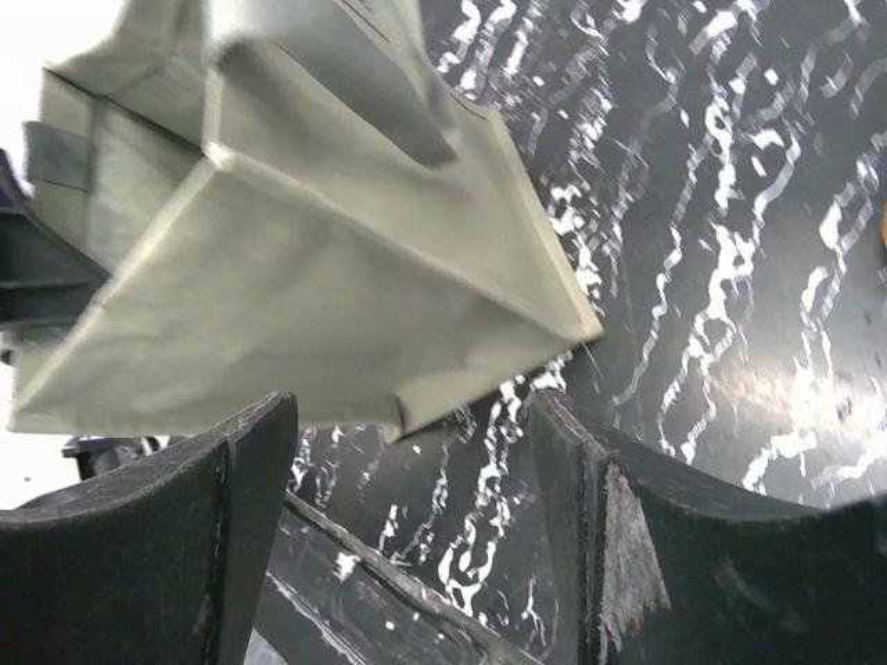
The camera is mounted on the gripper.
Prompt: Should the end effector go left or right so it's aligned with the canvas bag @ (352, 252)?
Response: left

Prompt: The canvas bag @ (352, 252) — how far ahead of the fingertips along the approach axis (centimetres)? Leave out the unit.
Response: 9.9

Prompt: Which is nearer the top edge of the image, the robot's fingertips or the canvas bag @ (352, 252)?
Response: the canvas bag @ (352, 252)

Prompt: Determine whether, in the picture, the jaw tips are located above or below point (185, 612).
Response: above

